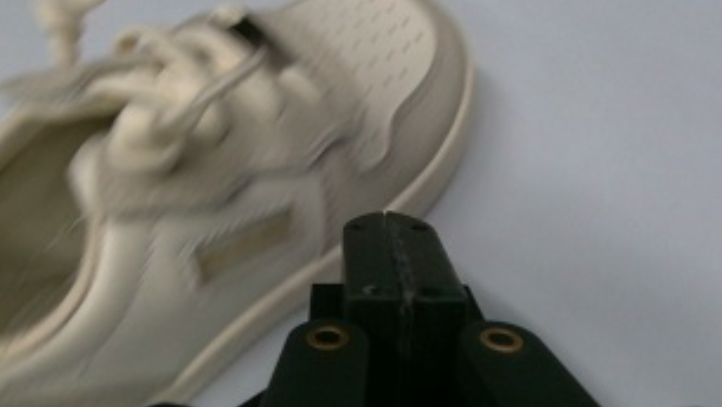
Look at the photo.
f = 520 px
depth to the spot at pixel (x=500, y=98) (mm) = 168
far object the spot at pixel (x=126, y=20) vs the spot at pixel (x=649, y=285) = spot at pixel (x=126, y=20)
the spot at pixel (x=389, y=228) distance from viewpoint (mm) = 101
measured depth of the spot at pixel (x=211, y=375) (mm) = 121
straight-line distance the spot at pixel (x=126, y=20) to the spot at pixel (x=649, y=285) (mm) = 202
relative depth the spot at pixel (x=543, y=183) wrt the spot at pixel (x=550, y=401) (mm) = 95
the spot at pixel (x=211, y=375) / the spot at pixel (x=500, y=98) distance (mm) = 119
